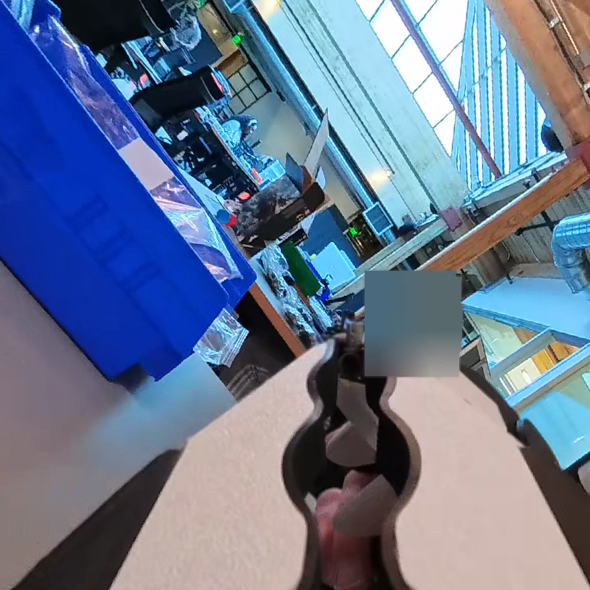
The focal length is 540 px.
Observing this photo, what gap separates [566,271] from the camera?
4591 mm

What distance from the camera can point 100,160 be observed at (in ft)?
1.154

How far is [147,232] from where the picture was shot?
355mm

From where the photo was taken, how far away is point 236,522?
76mm

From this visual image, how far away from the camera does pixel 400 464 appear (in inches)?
3.68

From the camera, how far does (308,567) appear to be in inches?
2.66

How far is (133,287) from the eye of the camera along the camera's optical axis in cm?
36.2

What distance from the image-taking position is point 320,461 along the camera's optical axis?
0.103 m

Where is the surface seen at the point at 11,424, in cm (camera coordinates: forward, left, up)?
(26.6, 13.2, -6.5)

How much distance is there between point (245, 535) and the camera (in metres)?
0.074
